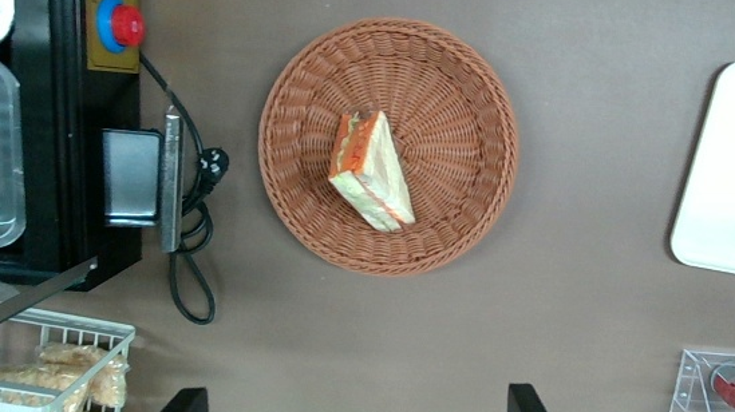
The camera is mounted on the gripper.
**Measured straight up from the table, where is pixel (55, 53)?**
around 5.8 inches

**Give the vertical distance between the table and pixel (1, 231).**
around 5.9 inches

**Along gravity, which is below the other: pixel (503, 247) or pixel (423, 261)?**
pixel (503, 247)

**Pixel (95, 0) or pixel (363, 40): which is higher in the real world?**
pixel (95, 0)

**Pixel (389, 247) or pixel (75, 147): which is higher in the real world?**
pixel (75, 147)

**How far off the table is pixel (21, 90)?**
around 6.0 inches

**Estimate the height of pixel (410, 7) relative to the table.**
around 0.0 inches

